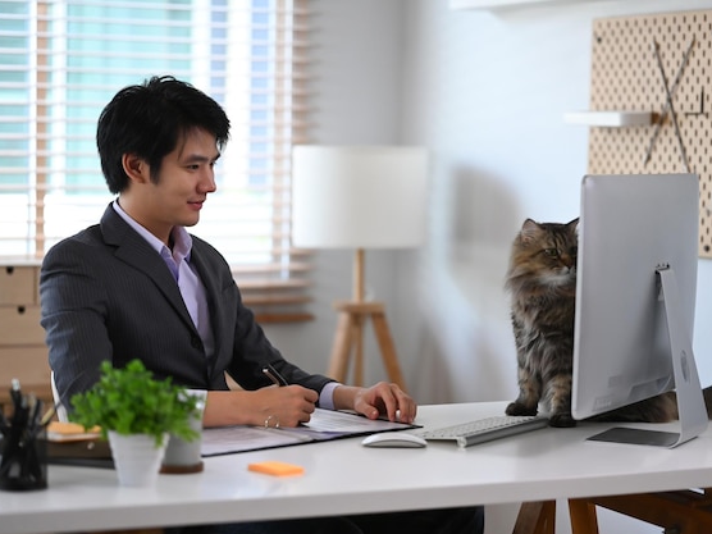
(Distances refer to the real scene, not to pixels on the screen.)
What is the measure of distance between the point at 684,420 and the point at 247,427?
833mm

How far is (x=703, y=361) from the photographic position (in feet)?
11.4

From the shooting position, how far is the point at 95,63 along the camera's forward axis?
4.58 meters

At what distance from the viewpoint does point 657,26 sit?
3556 mm

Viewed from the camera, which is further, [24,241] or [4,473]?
[24,241]

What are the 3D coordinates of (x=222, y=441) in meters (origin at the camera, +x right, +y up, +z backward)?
(-0.24, -0.31, -2.25)

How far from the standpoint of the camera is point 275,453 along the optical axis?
2180mm

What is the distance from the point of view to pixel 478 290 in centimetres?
456

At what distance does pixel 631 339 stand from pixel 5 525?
118 cm

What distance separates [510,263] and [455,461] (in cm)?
56

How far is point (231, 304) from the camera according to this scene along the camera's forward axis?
2800 mm

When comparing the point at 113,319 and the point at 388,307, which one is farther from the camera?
the point at 388,307

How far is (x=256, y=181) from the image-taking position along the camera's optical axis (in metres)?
4.93

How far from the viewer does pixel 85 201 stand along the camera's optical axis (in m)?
4.59

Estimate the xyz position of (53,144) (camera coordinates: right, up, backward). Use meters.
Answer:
(-1.09, 0.44, -4.54)

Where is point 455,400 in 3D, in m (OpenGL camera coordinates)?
(0.37, -0.50, -4.74)

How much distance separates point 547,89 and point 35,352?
6.16ft

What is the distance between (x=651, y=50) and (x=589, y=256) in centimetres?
157

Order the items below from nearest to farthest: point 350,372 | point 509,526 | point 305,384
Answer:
point 305,384 → point 509,526 → point 350,372

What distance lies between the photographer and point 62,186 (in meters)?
4.54

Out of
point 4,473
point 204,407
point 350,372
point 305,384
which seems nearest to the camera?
point 4,473

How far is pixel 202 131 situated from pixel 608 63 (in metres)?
1.60

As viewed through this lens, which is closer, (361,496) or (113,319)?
(361,496)
